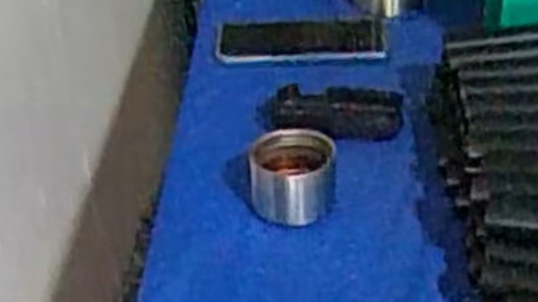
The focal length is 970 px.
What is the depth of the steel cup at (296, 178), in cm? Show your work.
Endpoints: (291, 128), (291, 228)
True span: about 7.4 cm
Span in the image = 228 - 128 = 100 px
Distance from the camera = focal length * true span / span in the image = 970 * 7.4 / 100 = 71.8 cm
